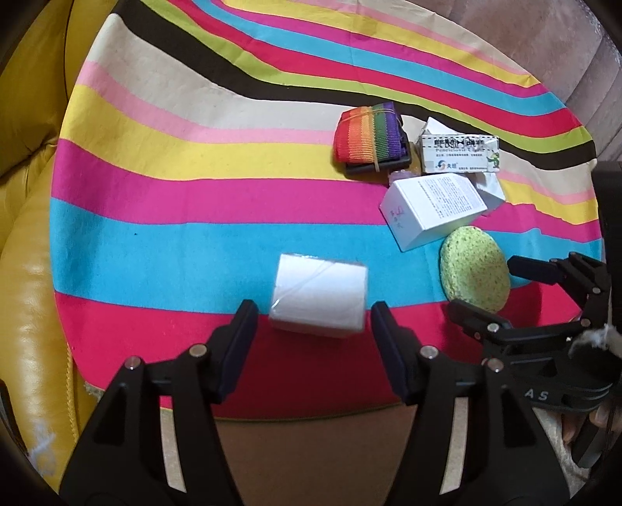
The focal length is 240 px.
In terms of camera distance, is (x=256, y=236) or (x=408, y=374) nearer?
(x=408, y=374)

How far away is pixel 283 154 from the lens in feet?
0.654

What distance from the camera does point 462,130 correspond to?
286 millimetres

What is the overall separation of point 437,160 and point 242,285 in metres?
0.177

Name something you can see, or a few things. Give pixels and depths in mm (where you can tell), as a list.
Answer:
- small white box (319, 298): 109 mm
- sponge (472, 274): 156 mm
- striped cloth (175, 241): 151 mm
- yellow leather seat (23, 272)

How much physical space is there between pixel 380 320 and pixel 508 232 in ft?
0.724

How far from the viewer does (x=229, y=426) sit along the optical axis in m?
0.105

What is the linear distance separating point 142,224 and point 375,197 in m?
0.189

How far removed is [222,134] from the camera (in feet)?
0.655

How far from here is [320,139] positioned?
8.49 inches

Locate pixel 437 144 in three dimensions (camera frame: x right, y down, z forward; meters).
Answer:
(0.101, -0.082, 0.166)

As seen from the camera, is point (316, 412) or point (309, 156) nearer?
point (316, 412)

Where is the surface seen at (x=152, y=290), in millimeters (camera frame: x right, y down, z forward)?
(-109, 31, 133)

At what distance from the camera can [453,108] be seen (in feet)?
1.059

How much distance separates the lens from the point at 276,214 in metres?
0.172

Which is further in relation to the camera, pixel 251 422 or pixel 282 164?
pixel 282 164

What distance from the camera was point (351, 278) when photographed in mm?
115

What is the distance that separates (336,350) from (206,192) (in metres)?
0.148
